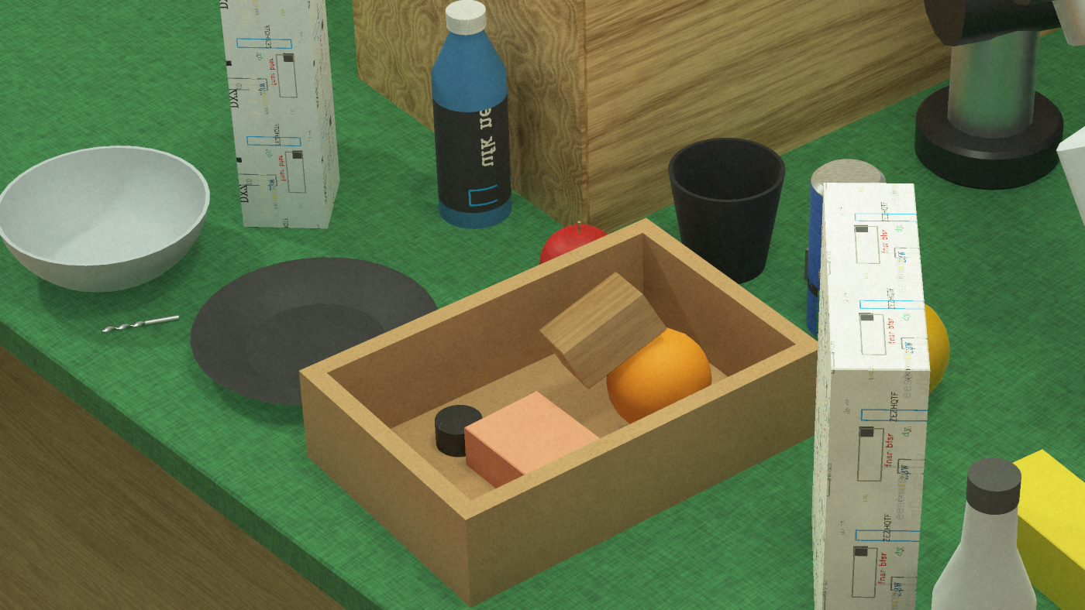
The plate at (298,321) is at a depth of 2.15 m.
For the surface at (973,609) versus the cap at (454,428), the deeper object is the cap at (454,428).
Measured in 3D, the distance from the surface at (824,51) to the plate at (298,321) is 0.48 m.
The cup at (728,202) has a depth from the camera of 2.11 m.
The depth of the surface at (824,51) is 2.29 m.
